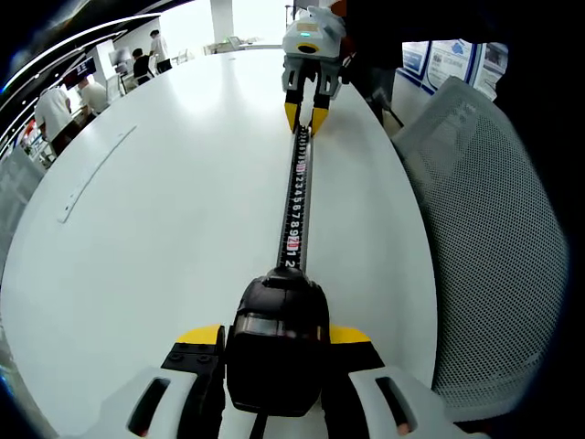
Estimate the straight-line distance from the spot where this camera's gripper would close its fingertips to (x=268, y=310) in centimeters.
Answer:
4.7

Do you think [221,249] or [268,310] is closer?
[268,310]

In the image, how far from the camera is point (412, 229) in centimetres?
18.8

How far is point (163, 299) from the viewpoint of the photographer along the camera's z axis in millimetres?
148

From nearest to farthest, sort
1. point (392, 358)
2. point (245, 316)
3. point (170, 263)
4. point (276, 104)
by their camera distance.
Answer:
point (245, 316), point (392, 358), point (170, 263), point (276, 104)

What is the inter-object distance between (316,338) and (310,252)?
109mm

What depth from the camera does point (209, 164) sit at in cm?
23.6

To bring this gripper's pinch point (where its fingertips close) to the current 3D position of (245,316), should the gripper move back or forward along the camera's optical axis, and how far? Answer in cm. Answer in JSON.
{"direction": "back", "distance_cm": 4.0}

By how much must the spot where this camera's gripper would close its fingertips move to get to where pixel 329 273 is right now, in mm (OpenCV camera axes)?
(37, -21, 49)

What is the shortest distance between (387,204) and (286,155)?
14.1 centimetres

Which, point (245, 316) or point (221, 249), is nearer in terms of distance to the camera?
point (245, 316)

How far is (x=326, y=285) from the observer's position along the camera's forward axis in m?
0.16

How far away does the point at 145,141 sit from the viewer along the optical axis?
0.29 metres

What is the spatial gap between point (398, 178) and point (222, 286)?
0.26 meters

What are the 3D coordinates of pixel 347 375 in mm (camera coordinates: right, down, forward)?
(24, 53, 53)

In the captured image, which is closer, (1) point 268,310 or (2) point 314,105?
(1) point 268,310

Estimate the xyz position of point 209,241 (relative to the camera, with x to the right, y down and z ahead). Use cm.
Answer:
(-7.2, 1.1, 17.9)

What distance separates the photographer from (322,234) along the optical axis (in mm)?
184

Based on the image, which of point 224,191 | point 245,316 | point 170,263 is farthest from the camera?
point 224,191

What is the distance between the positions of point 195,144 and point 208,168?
76mm

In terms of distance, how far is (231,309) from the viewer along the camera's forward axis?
0.485 feet

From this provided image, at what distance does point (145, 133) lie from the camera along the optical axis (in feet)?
1.01

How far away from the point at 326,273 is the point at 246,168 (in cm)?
15.6

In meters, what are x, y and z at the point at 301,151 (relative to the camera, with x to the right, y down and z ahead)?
(0.023, -0.103, 0.237)

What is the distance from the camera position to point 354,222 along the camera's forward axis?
191 mm

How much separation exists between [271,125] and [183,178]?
164 mm

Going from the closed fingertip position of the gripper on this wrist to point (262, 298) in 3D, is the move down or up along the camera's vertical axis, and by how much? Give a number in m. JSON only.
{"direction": "up", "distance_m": 0.028}
